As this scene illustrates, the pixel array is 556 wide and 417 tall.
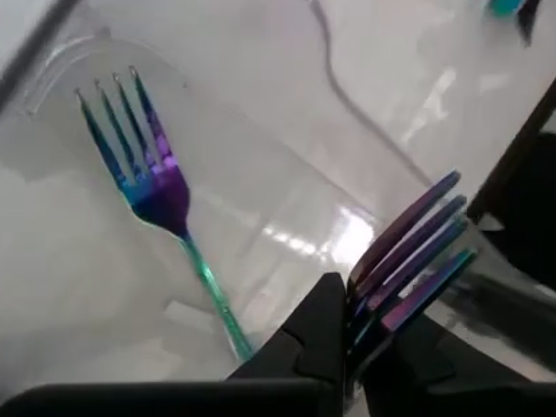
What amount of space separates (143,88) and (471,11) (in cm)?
23.3

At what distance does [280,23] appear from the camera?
230mm

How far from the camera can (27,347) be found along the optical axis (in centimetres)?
19.5

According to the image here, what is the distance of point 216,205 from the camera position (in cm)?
22.9

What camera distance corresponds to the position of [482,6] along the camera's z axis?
0.302m

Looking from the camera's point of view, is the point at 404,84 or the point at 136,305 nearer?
the point at 136,305

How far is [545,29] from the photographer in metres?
0.342

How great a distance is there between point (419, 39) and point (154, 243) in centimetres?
20.6

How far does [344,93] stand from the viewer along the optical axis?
0.258 metres

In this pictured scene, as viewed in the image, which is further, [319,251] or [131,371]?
[319,251]

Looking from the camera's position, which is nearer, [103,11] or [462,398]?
[462,398]

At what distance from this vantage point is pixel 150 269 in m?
0.216

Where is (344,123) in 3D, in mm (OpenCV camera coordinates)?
(40, -51, 261)

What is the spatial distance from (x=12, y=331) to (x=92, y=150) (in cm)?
8.4

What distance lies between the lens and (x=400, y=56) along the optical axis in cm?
27.3

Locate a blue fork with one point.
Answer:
(417, 261)

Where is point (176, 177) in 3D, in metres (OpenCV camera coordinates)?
(-0.046, -0.014, 0.203)

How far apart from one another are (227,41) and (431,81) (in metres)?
0.147
